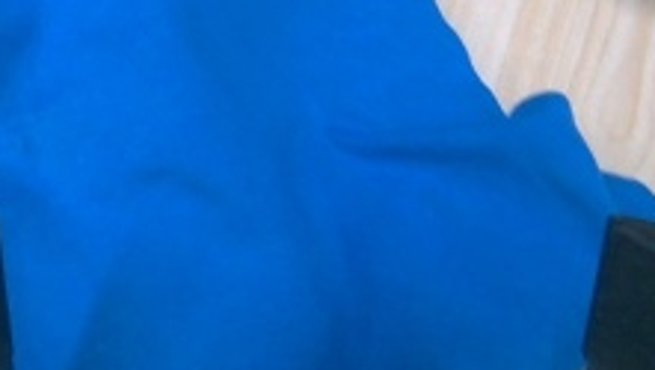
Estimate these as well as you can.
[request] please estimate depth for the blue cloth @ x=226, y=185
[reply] 5.3 in
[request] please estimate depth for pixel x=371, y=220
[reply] 5.7 in
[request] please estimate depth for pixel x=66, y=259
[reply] 5.1 in
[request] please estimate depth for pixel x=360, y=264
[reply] 5.4 in
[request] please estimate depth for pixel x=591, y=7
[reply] 8.5 in
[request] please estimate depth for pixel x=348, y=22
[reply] 6.9 in
